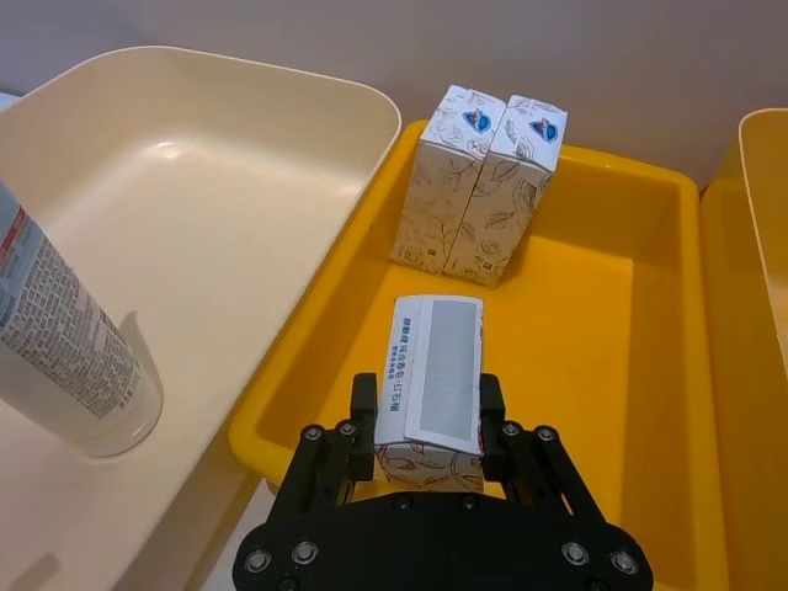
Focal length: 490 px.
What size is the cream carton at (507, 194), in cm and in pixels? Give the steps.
Actual span ~ 11.1 cm
Opposite edges: (473, 280), (544, 104)
Span in pixels = sqrt((544 - 473)**2 + (280 - 104)**2) = 190 px
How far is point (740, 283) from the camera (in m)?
0.196
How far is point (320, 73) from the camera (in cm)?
33.9
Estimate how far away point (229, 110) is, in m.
0.382
